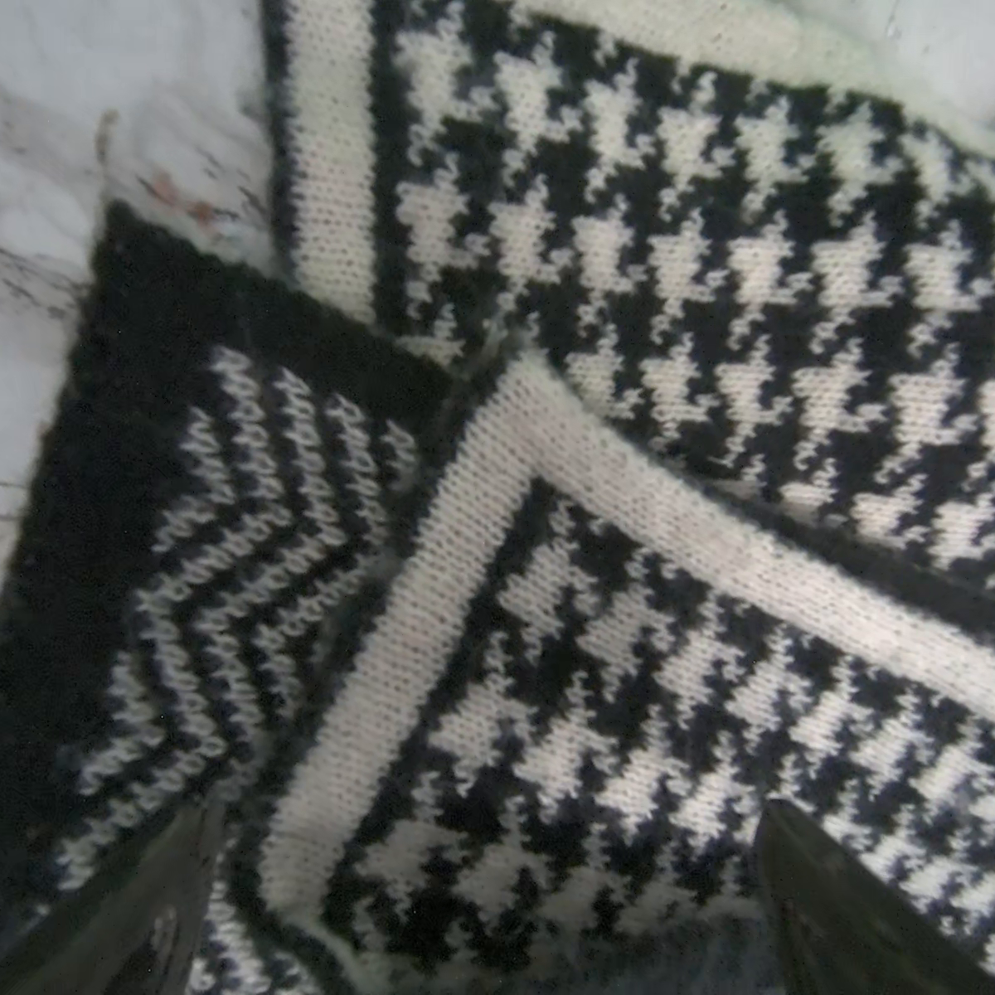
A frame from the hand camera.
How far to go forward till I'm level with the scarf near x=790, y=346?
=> 0.058 metres ahead.
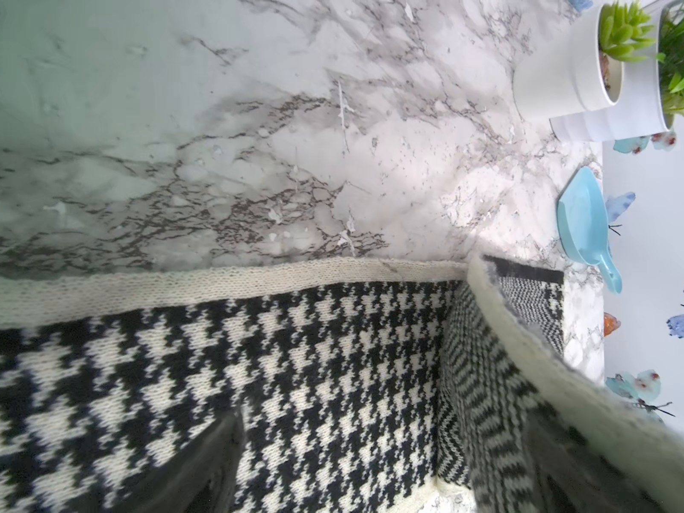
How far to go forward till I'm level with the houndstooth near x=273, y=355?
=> 0.071 metres ahead.
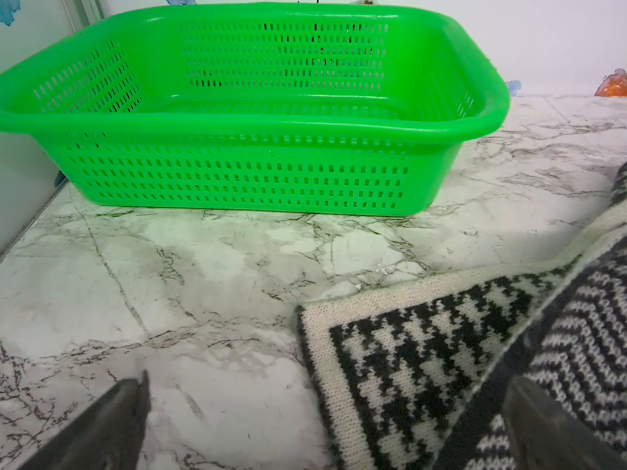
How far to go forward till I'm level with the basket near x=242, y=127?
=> 0.147 metres ahead.
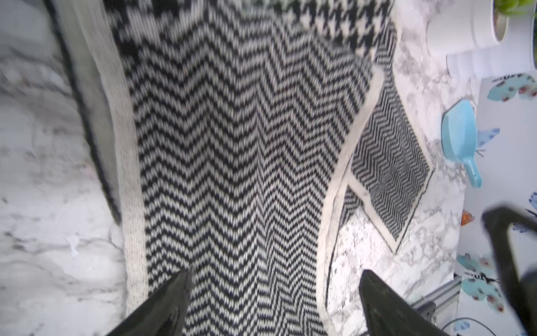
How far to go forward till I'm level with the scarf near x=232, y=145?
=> 0.100 metres ahead.
